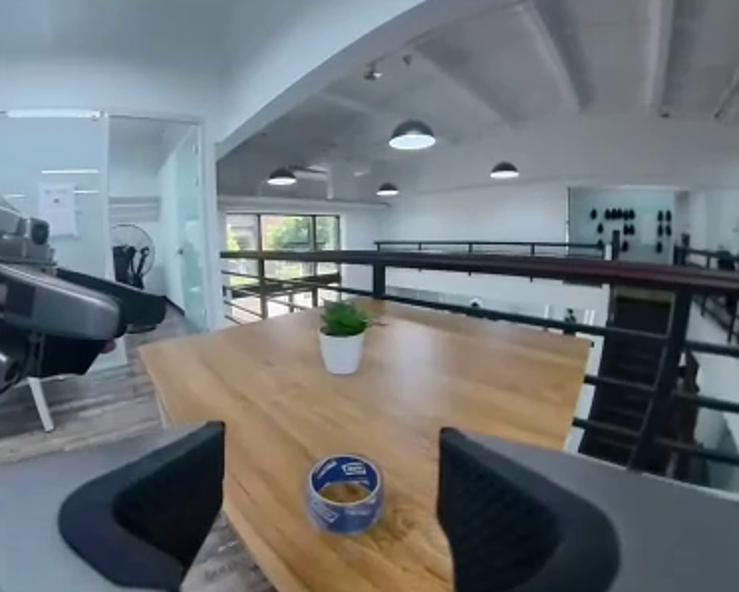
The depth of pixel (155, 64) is 7 feet.
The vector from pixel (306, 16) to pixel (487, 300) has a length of 21 feet.
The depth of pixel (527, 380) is 2 feet.
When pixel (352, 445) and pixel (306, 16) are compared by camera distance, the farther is pixel (306, 16).
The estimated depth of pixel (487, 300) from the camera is 22 feet.
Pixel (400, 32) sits 4 feet from the camera.
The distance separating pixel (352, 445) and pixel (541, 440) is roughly 1 foot.
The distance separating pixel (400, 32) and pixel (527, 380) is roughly 5 feet.
